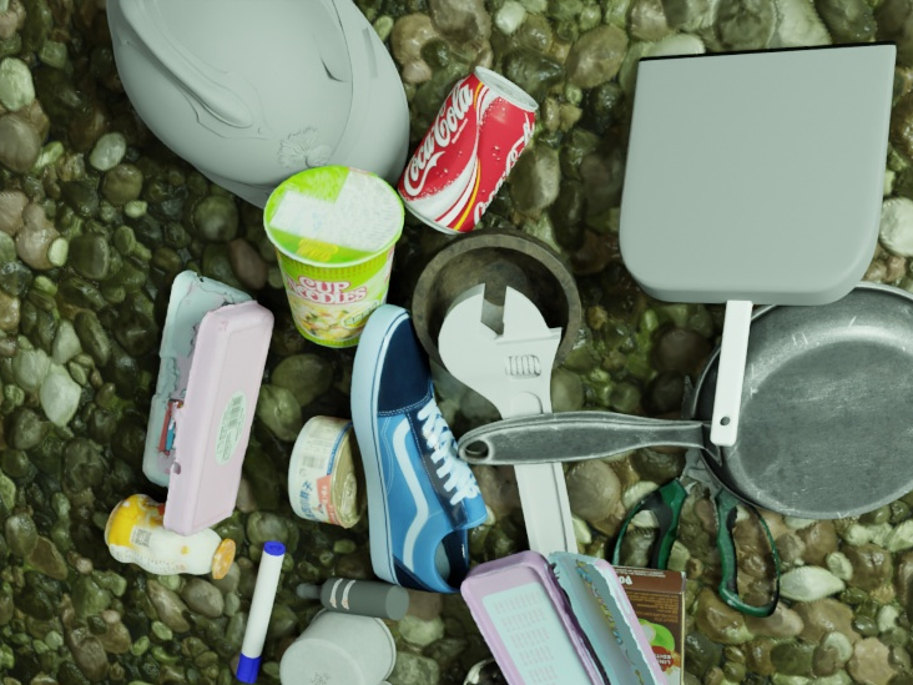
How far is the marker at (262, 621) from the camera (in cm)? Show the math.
Edges: (276, 541), (244, 684)
True size parallel to the image plane ≈ 13.2 cm
Size in pixels = √((276 - 244)² + (684 - 541)²) = 147 px
Focal length ≈ 1140 px
Distance = focal length × true size / size in pixels = 1140 × 13.2 / 147 = 102.4 cm
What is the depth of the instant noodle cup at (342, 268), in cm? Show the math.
Edges: (337, 165), (337, 348)
True size parallel to the image plane ≈ 13.5 cm
Size in pixels = 348 - 165 = 183 px
Distance = focal length × true size / size in pixels = 1140 × 13.5 / 183 = 84.1 cm
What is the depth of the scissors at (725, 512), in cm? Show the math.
Edges: (617, 530), (780, 597)
True size parallel to the image plane ≈ 13.3 cm
Size in pixels = √((780 - 617)² + (597 - 530)²) = 176 px
Distance = focal length × true size / size in pixels = 1140 × 13.3 / 176 = 86.1 cm
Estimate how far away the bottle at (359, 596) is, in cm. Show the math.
Edges: (296, 587), (409, 604)
True size parallel to the image plane ≈ 9.7 cm
Size in pixels = √((409 - 296)² + (604 - 587)²) = 114 px
Distance = focal length × true size / size in pixels = 1140 × 9.7 / 114 = 97.0 cm
